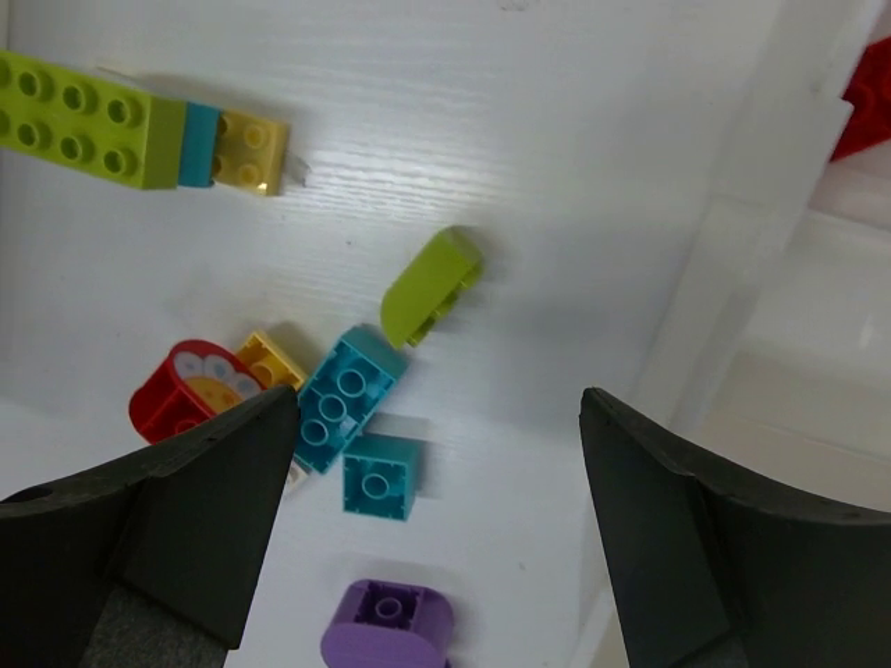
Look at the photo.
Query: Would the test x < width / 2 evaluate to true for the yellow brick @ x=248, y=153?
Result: yes
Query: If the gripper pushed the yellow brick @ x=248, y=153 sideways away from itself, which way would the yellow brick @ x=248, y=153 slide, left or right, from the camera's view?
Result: left
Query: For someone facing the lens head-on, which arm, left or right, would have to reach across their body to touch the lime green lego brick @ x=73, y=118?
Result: left
